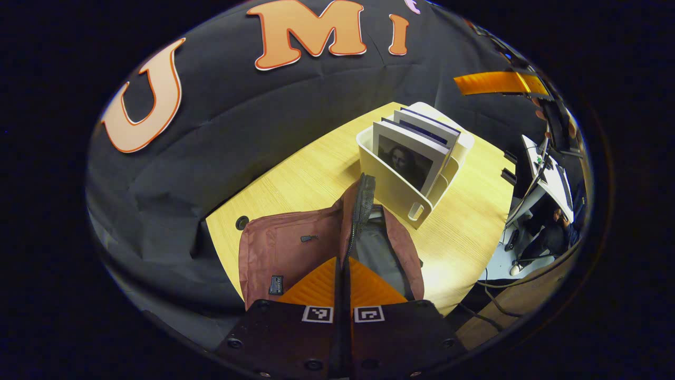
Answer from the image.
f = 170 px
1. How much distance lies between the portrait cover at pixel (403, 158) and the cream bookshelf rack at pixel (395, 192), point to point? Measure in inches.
Around 3.9 in.
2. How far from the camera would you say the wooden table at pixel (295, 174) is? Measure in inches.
Around 22.7 in.
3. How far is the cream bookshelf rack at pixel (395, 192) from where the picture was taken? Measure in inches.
Around 15.1 in.
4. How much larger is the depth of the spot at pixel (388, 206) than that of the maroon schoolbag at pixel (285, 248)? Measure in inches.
Around 5.2 in.
